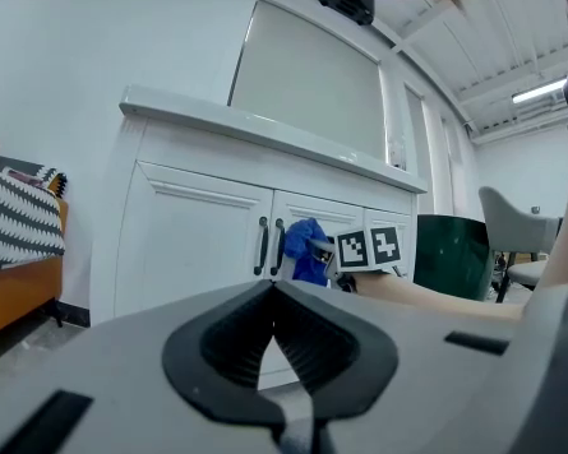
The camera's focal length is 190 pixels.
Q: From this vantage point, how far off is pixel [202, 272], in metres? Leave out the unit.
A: 0.359
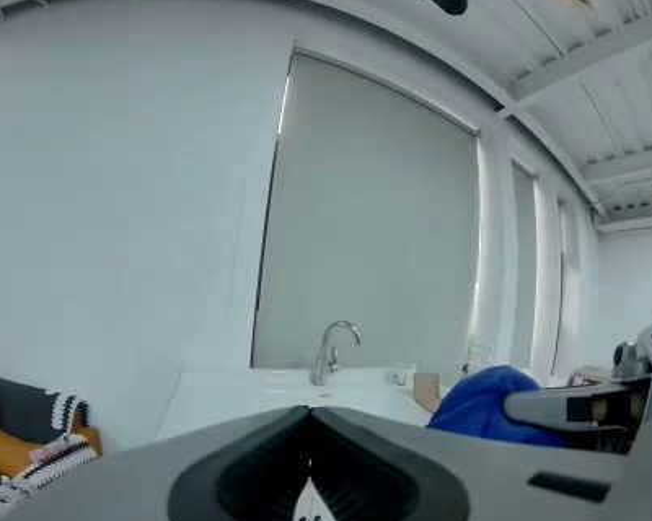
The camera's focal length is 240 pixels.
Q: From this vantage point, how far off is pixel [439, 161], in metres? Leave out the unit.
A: 1.580
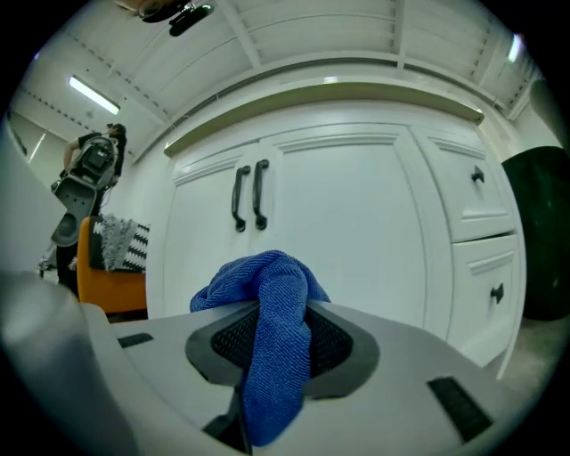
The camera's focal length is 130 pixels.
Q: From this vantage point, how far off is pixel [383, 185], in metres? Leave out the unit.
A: 0.156
